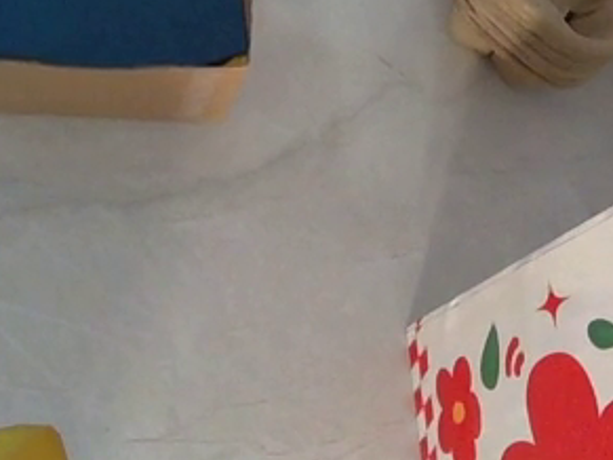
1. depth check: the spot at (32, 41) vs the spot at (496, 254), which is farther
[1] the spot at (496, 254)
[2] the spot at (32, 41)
1
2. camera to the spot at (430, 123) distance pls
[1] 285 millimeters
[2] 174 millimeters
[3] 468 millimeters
3
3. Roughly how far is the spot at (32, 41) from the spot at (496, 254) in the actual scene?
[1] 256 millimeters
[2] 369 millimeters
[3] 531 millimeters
1
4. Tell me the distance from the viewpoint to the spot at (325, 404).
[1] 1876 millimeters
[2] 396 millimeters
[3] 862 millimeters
2
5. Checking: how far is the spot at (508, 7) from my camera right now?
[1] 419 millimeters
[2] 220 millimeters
1
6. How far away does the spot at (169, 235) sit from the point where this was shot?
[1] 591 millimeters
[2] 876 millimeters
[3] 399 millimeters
3
